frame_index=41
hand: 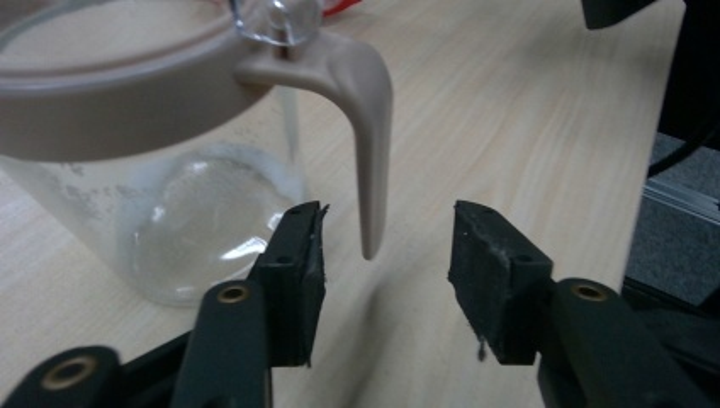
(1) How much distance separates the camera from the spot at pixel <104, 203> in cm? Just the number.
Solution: 10
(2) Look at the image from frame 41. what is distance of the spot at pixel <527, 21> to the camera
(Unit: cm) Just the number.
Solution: 27
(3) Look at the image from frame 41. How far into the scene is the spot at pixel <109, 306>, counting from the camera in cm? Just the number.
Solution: 13
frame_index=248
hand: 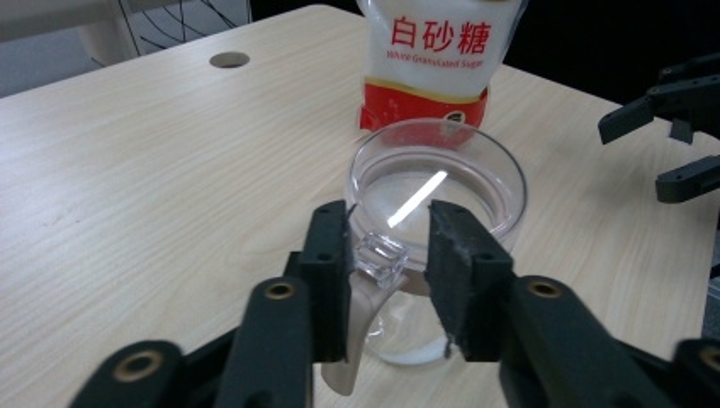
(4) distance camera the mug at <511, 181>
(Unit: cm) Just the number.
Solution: 17
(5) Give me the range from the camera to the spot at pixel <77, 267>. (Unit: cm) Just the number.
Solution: 24
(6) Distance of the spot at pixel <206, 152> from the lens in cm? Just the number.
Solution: 33
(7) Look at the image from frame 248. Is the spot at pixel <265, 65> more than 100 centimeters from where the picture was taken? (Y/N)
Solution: N.
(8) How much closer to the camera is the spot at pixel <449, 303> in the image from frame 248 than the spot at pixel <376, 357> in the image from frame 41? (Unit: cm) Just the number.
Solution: 3
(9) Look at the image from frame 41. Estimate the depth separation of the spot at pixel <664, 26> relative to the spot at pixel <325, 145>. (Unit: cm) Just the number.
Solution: 9
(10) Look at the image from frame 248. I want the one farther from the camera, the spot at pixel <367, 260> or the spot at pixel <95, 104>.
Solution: spot at pixel <95, 104>
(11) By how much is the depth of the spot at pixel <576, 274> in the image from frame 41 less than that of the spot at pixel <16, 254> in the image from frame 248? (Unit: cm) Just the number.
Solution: 10
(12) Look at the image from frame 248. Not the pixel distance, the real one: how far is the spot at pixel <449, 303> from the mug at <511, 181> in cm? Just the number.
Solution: 10
